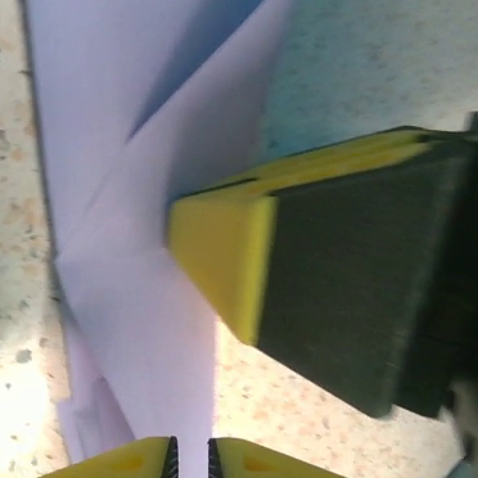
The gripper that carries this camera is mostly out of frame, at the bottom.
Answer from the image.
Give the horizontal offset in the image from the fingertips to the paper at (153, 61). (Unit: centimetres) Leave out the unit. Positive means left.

1.1

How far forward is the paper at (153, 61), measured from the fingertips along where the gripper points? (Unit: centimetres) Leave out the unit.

6.8

